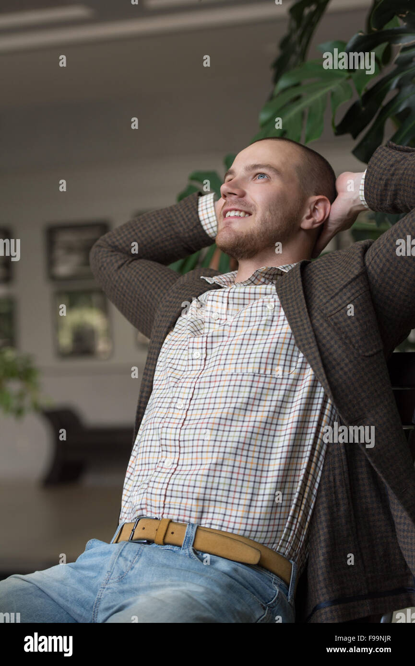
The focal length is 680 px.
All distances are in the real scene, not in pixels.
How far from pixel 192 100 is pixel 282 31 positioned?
4.89 ft

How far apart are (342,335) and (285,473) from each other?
24 centimetres

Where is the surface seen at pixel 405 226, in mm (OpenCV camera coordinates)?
(316, -170, 1080)

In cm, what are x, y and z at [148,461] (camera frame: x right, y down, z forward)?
(-10, 22, 117)

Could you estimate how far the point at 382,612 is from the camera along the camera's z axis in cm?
105

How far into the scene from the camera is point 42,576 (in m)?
1.10

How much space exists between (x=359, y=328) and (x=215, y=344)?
261 mm

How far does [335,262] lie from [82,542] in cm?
368

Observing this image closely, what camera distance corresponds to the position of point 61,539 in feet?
14.8

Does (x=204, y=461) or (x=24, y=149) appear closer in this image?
(x=204, y=461)

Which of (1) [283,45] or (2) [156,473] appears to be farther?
(1) [283,45]

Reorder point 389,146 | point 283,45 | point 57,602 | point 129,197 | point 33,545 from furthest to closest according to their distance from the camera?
point 129,197 > point 33,545 > point 283,45 > point 389,146 > point 57,602

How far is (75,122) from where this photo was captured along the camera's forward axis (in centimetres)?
668

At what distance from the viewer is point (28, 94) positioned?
6289mm

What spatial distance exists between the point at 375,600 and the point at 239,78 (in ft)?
18.3

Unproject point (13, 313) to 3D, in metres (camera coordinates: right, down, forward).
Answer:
(-2.03, -0.20, 7.06)

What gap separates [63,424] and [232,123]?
3238mm

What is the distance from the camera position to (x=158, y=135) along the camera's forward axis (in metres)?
6.62

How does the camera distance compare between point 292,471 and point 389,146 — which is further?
point 389,146

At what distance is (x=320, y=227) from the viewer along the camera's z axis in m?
1.40

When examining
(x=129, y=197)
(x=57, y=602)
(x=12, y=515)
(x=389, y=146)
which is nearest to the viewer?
(x=57, y=602)

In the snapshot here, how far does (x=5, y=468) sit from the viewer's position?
22.9ft

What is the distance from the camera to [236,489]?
1.05m
